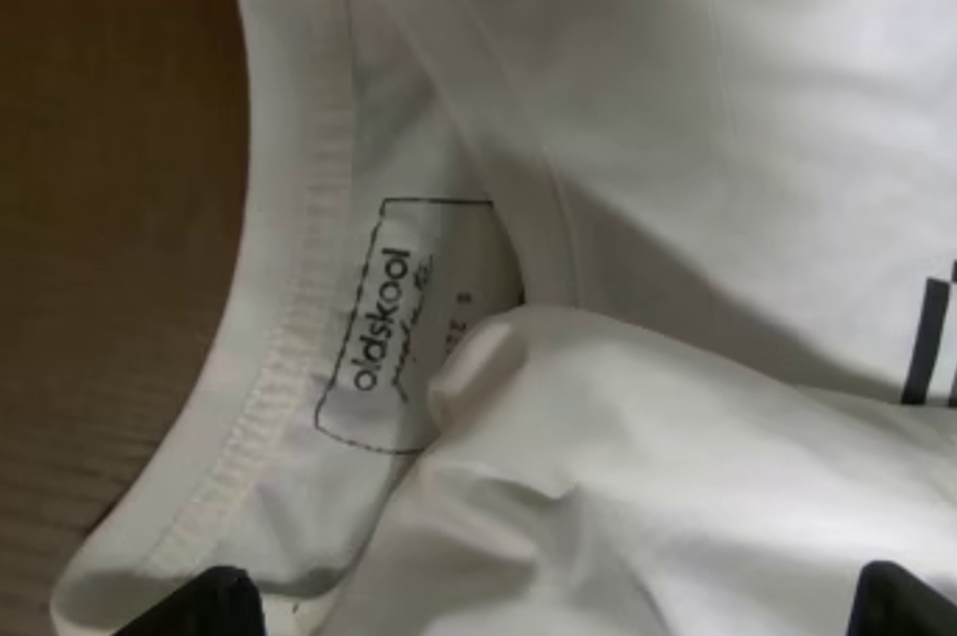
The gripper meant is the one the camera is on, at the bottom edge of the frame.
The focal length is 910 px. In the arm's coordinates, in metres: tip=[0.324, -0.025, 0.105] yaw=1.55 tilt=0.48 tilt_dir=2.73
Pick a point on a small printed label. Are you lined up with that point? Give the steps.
Small printed label: at (386, 319)
Spot straight below the gripper: (441, 451)
Offset right in the image ≈ -0.011 m
Offset up in the image ≈ 0.027 m
Image right, in the arm's axes = (cos(yaw), sin(yaw)) = (cos(1.55), sin(1.55)) = (0.021, 1.000)
Image up, in the arm's axes = (-sin(yaw), cos(yaw)) = (-1.000, 0.021)
Move = offset right * image right + offset up * image up = -0.011 * (0.021, 1.000) + 0.027 * (-1.000, 0.021) = (-0.027, -0.010) m
Goal = tip + move = (0.324, -0.025) + (-0.027, -0.010) = (0.297, -0.035) m
Distance to move = sqrt((-0.027)^2 + (-0.010)^2) = 0.029 m
Lined up (within 0.02 m)? 0.029 >= 0.02, so no
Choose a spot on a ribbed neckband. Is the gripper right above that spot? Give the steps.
Ribbed neckband: at (266, 291)
Spot straight below the gripper: (441, 451)
Offset right in the image ≈ -0.037 m
Offset up in the image ≈ 0.032 m
Image right, in the arm's axes = (cos(yaw), sin(yaw)) = (cos(1.55), sin(1.55)) = (0.021, 1.000)
Image up, in the arm's axes = (-sin(yaw), cos(yaw)) = (-1.000, 0.021)
Move = offset right * image right + offset up * image up = -0.037 * (0.021, 1.000) + 0.032 * (-1.000, 0.021) = (-0.033, -0.036) m
Goal = tip + move = (0.324, -0.025) + (-0.033, -0.036) = (0.291, -0.061) m
Distance to move = sqrt((-0.033)^2 + (-0.036)^2) = 0.049 m
Lined up (within 0.02 m)? 0.049 >= 0.02, so no
